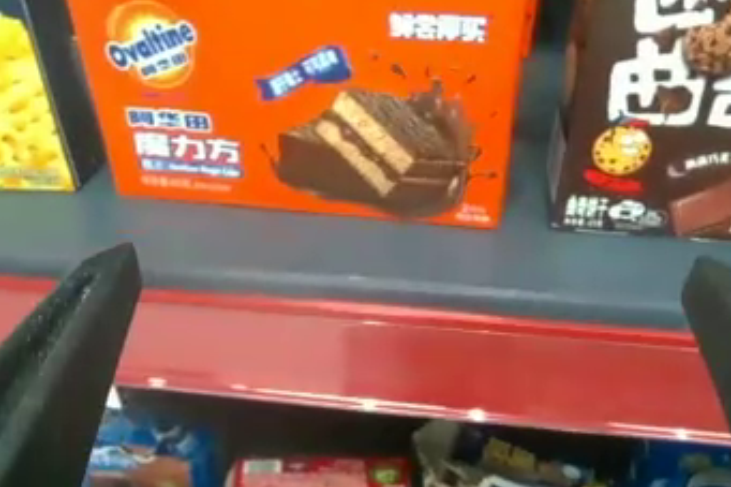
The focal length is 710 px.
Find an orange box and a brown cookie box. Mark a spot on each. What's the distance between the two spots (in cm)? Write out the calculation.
Orange box: at (303, 71), depth ~ 26.9 cm
Brown cookie box: at (721, 71), depth ~ 25.0 cm
Offset across the image ~ 14.9 cm
Depth offset = 26.9 - 25.0 = 1.9 cm
Distance = sqrt(offset across the image**2 + depth offset**2) = sqrt(14.9**2 + 1.9**2) = 15.0 cm
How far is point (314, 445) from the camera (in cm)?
63.3
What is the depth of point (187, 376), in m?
0.28
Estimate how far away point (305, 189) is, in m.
0.30
